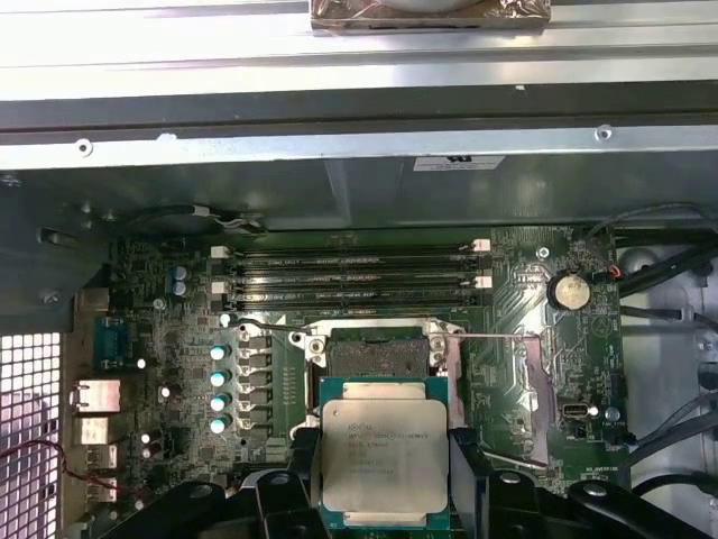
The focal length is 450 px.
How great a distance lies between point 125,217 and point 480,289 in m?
0.189

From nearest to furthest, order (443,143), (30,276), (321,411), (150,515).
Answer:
(150,515), (443,143), (321,411), (30,276)

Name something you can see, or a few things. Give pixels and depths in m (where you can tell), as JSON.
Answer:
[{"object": "thin wire lever", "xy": [494, 335]}, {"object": "cpu cover", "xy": [535, 385], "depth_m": 0.257}]

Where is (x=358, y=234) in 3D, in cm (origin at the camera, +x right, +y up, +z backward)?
(0.1, 2.4, -26.5)

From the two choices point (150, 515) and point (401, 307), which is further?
point (401, 307)

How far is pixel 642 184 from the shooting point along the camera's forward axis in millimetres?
188

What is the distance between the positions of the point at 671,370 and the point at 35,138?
33.1 centimetres

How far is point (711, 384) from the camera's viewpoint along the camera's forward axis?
266 millimetres

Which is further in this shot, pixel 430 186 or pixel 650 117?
pixel 430 186

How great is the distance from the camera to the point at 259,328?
0.262m

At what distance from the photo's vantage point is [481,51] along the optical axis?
0.299 meters

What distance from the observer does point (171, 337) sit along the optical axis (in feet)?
0.863

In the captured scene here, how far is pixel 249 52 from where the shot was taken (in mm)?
298

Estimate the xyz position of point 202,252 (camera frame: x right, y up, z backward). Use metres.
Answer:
(-0.092, 0.013, -0.267)

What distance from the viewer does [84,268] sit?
0.694 feet

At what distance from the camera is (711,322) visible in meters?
0.261

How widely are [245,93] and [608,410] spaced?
0.255 meters

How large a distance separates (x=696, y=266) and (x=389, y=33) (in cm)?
24.6
